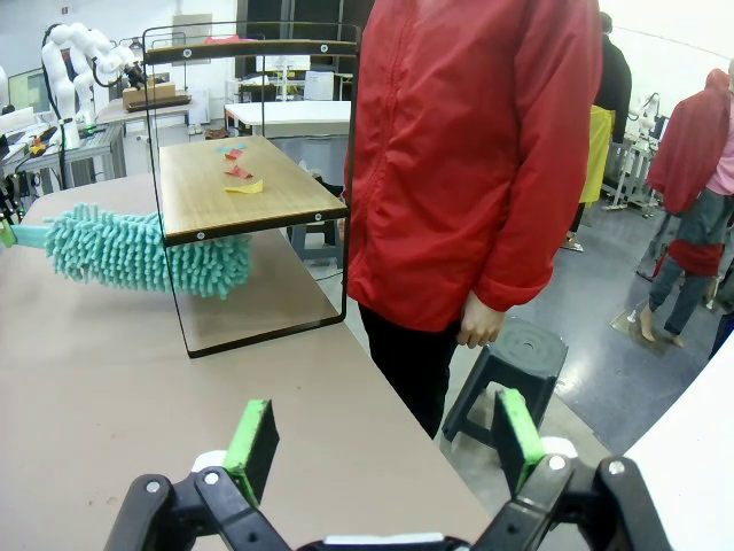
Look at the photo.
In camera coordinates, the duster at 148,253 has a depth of 46.8 cm.
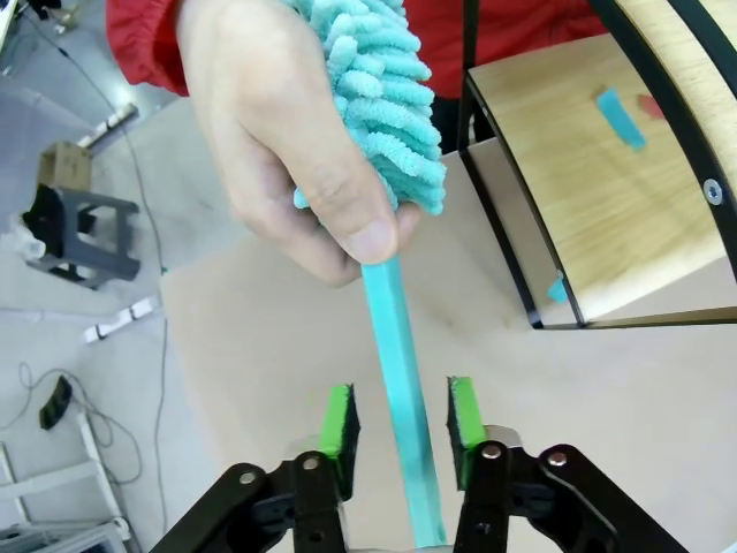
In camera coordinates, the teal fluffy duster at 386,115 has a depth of 14.3 cm.
